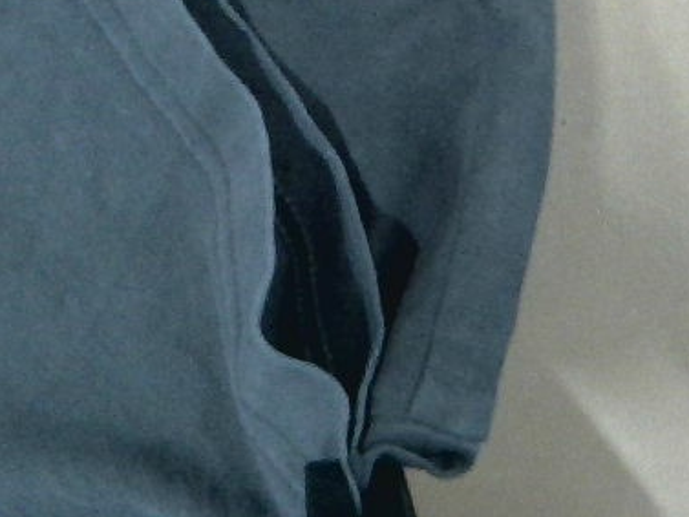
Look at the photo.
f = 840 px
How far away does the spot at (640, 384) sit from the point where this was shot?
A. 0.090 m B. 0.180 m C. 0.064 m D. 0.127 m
B
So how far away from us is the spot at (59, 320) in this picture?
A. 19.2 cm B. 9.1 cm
A
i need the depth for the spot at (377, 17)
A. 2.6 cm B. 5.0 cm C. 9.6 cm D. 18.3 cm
D
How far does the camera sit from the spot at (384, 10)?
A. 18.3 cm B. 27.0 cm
A
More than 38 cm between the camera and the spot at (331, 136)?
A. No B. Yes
A
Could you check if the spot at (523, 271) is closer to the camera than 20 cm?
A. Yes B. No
A
